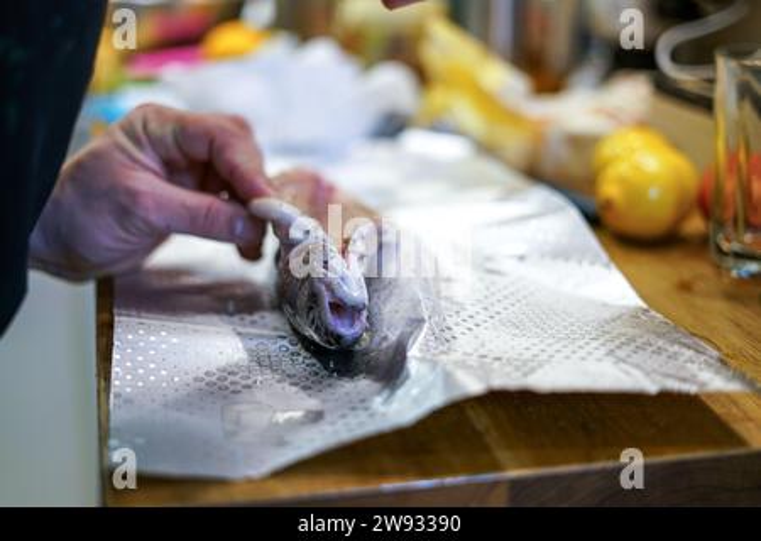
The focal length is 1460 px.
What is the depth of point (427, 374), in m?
0.778
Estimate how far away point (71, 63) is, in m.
0.800
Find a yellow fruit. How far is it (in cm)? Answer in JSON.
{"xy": [643, 195], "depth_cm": 103.6}
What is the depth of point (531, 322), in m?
0.847
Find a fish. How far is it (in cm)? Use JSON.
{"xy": [315, 278], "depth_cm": 83.2}
